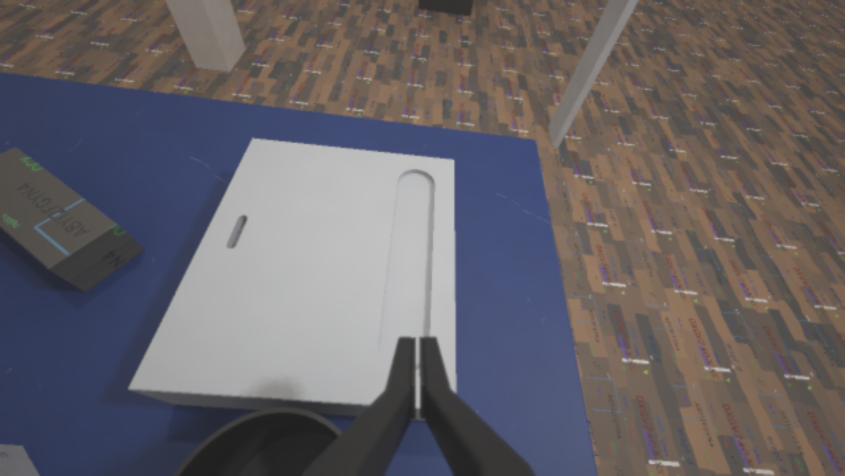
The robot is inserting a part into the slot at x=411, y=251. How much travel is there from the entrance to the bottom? 4 mm
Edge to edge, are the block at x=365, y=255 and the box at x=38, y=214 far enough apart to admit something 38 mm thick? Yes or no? Yes
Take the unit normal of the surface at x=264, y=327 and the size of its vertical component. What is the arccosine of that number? 0°
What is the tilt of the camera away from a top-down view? 35°
